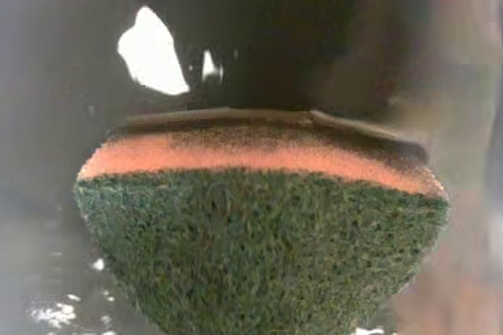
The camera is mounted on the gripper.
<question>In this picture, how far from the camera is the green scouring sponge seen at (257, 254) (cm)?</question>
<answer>6.5</answer>
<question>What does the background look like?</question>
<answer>Dark and blurry, with bright glare</answer>
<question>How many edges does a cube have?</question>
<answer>A cube has twelve edges.</answer>
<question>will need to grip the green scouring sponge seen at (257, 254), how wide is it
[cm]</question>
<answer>5.1</answer>
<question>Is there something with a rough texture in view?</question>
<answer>Yes, there is something with a rough texture.</answer>
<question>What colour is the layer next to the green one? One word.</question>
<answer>Orange</answer>
